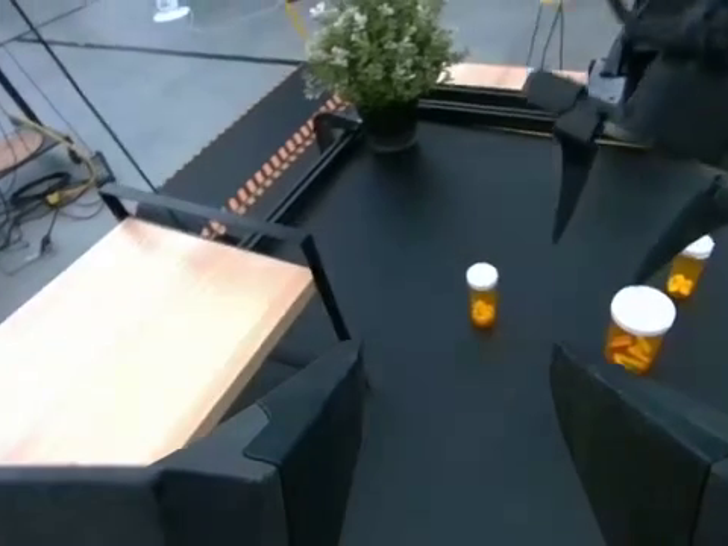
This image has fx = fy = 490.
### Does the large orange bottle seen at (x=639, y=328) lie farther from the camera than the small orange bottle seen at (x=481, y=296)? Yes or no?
no

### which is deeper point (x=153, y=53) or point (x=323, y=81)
point (x=153, y=53)

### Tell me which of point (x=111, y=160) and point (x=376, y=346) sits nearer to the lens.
point (x=376, y=346)

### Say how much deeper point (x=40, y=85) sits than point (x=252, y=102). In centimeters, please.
51.2

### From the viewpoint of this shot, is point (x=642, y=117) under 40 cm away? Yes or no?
yes

